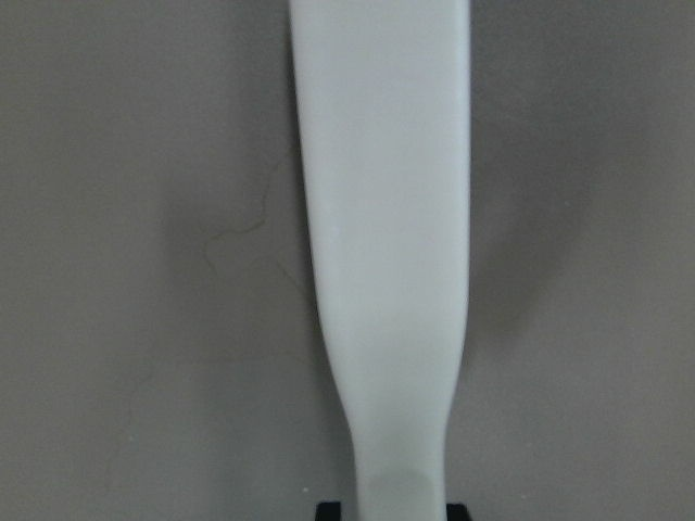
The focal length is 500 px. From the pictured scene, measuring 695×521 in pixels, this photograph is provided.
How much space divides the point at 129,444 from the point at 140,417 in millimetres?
13

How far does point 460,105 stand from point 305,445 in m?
0.140

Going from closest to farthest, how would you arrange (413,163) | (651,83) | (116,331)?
(413,163) < (651,83) < (116,331)

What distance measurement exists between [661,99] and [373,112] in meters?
0.108

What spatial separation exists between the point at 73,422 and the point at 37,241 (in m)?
0.073

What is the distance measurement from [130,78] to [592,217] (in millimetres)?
162

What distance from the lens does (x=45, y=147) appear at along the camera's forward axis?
171 mm

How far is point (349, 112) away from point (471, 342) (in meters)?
0.104

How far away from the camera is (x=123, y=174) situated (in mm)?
172

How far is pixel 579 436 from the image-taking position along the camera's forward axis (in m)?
0.194

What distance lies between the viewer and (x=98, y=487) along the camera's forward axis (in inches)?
8.03

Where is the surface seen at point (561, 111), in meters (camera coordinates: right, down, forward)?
(0.070, -0.048, 0.164)

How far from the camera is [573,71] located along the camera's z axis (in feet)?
0.528

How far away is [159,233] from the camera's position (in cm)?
17.7

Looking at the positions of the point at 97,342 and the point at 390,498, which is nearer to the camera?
the point at 390,498

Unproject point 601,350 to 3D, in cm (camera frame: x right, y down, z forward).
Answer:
(9.3, 3.4, 18.5)

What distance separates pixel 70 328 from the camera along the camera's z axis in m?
0.187

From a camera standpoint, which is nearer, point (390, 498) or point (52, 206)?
point (390, 498)

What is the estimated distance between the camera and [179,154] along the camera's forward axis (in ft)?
0.558

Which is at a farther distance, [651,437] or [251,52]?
[651,437]

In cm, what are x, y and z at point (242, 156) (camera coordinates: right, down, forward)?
(-3.6, -3.5, 17.0)

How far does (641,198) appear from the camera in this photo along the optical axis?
0.171 metres

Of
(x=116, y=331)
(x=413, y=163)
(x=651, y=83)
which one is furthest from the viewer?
(x=116, y=331)
